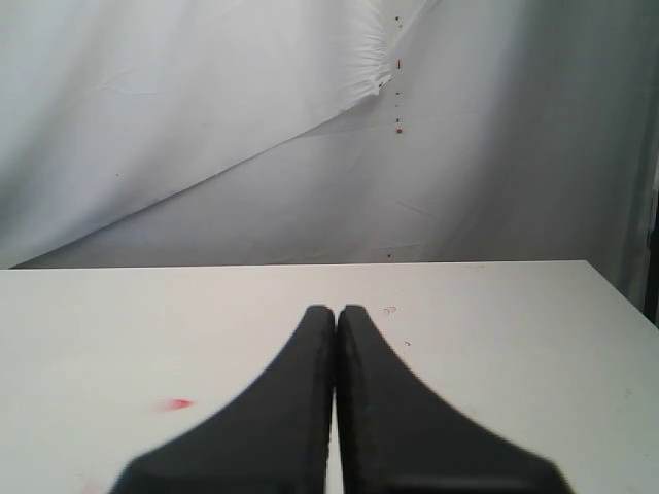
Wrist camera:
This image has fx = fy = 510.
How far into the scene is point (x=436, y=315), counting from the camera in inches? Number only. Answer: 22.6
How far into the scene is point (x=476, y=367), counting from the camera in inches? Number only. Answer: 19.1
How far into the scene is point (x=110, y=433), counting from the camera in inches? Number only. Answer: 16.5
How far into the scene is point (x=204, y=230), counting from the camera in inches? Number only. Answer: 37.3
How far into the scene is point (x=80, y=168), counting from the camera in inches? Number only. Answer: 35.4
